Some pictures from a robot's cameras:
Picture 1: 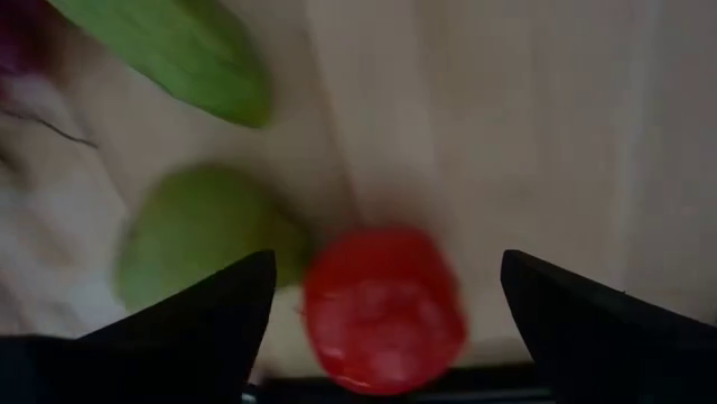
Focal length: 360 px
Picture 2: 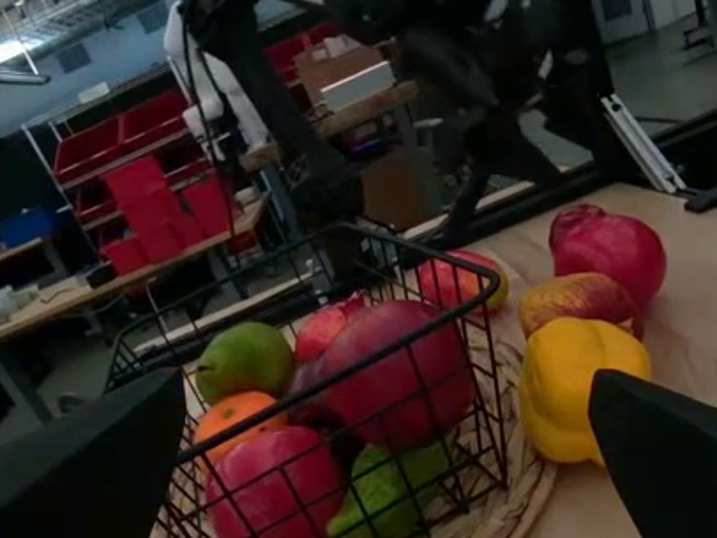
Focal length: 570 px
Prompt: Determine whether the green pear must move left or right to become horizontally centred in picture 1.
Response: right

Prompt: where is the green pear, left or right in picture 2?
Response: left

